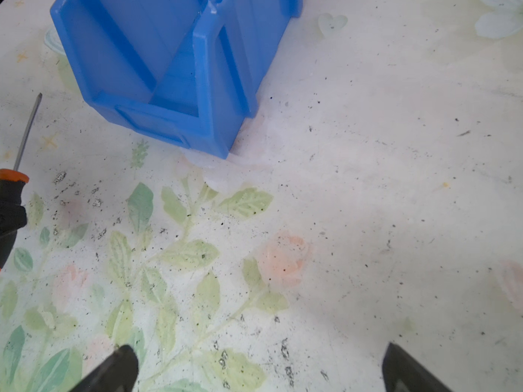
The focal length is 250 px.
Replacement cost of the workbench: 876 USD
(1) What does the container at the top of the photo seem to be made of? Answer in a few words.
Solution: Hard plastic
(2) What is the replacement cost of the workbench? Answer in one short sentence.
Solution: The replacement cost of the workbench is 876 USD.
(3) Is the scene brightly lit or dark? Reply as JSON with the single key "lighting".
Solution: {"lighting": "bright"}
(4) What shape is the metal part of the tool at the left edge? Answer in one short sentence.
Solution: It is a thin, straight rod.
(5) fingers to the spot at 5,196 how far
No need to be exact.
Solution: roughly 241 mm
